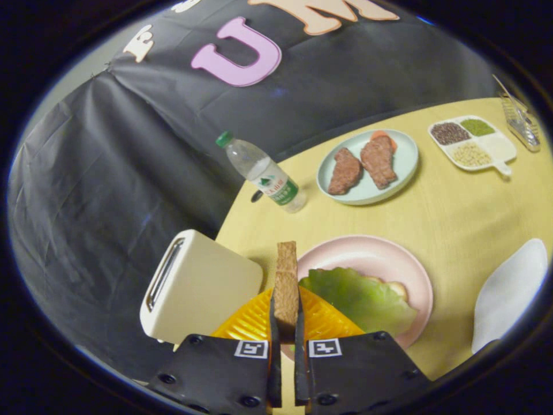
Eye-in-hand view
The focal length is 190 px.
I want to know how far pixel <208, 307> is from the camera. (in centimeters) -> 22.5
Any pale blue plate in view? (yes/no) -> Yes.
Work out how far pixel <215, 194> is from the camera's viewpoint. (in centimeters) -> 80.4
distance from camera to the pink plate, in centimeters? -> 21.0
Point to a green leaf. -> <362, 300>
